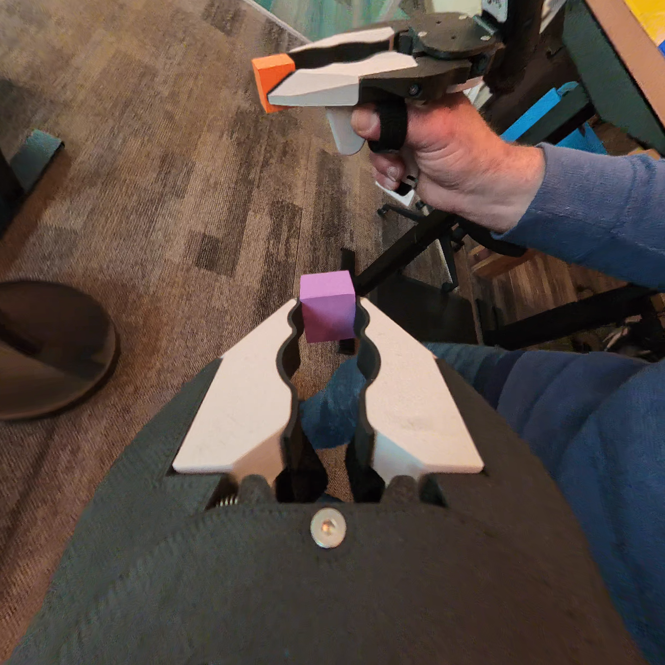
the point at [293, 274] depth value:
129 cm.
camera-to-point at [539, 307] distance:
233 cm.
the point at [87, 390] observed depth:
76 cm.
the point at [487, 210] camera distance:
26 cm.
the point at [305, 305] compared to the point at [488, 98], nearer:
The point at [305, 305].
the point at [383, 317] depth value:
12 cm.
the point at [293, 274] ↔ the point at [383, 317] distance:
122 cm.
the point at [305, 305] to the point at [487, 210] dist:
22 cm.
